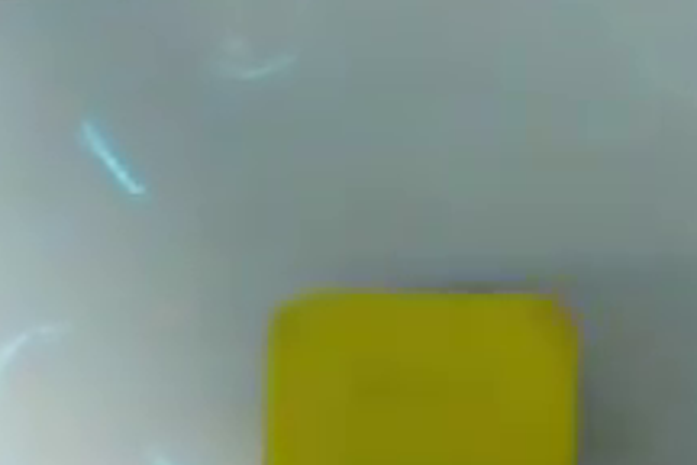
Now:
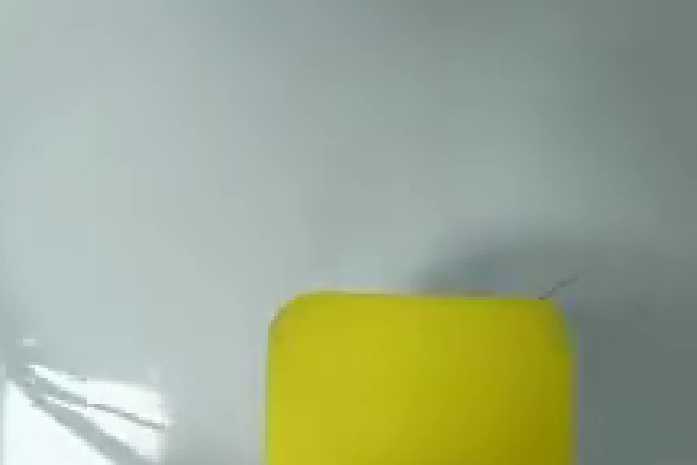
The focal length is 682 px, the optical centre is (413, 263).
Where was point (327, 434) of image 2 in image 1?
moved
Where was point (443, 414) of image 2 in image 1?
moved
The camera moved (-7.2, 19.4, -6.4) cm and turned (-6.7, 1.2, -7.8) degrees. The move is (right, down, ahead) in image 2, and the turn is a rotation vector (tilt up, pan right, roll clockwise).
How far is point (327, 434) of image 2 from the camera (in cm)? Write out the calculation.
Match in image 1: it moved, so can't triangulate
Estimated depth ~ 9.4 cm
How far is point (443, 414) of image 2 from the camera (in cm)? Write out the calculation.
Match in image 1: it moved, so can't triangulate
Estimated depth ~ 9.5 cm
